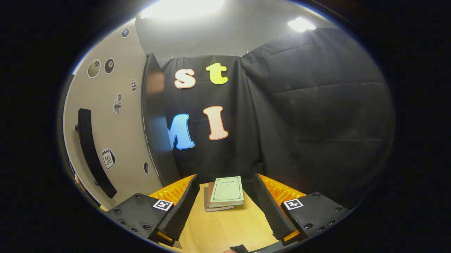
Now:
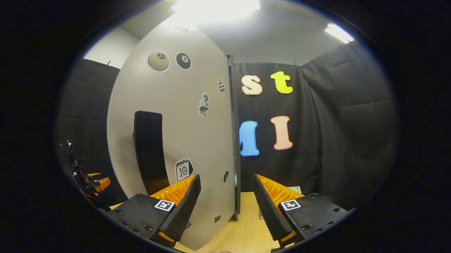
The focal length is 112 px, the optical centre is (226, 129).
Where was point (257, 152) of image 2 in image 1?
[192, 144]
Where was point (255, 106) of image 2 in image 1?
[187, 99]
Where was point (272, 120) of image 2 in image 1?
[204, 111]
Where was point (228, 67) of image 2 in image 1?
[144, 67]
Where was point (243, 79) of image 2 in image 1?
[177, 74]
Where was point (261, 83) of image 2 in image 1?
[195, 76]
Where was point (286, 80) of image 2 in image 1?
[222, 71]
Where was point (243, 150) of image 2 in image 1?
[179, 144]
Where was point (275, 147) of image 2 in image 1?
[210, 137]
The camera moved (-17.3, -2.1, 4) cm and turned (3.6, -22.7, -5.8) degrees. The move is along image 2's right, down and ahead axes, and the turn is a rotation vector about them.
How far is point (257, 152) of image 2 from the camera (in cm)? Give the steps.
Match in image 1: (192, 144)
Lens distortion: too large to triangulate
Depth ~ 82.3 cm
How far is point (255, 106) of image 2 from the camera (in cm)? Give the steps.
Match in image 1: (187, 99)
Lens distortion: too large to triangulate
Depth ~ 87.1 cm
